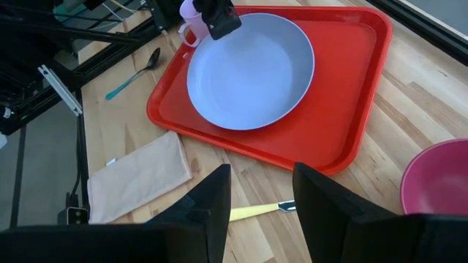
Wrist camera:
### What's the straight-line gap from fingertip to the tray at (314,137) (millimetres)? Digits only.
315

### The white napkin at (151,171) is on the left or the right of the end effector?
left

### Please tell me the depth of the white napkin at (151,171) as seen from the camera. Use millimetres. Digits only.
482

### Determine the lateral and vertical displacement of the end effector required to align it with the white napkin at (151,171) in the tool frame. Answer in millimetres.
left: 189, then down: 189

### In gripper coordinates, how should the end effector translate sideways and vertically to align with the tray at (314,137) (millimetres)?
right: 118, then down: 94

